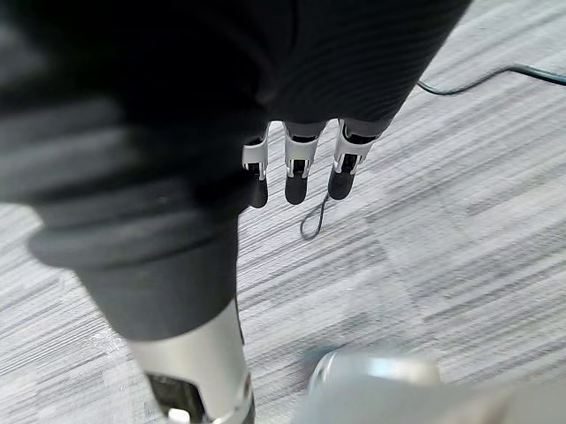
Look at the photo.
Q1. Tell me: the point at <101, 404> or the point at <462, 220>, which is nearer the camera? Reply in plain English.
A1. Of the point at <101, 404> and the point at <462, 220>, the camera is closer to the point at <462, 220>.

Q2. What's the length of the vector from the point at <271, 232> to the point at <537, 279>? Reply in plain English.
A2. As the crow flies, the point at <271, 232> to the point at <537, 279> is 49.1 centimetres.

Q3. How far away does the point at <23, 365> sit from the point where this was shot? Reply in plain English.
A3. In this image, the depth of the point at <23, 365> is roughly 68.5 centimetres.

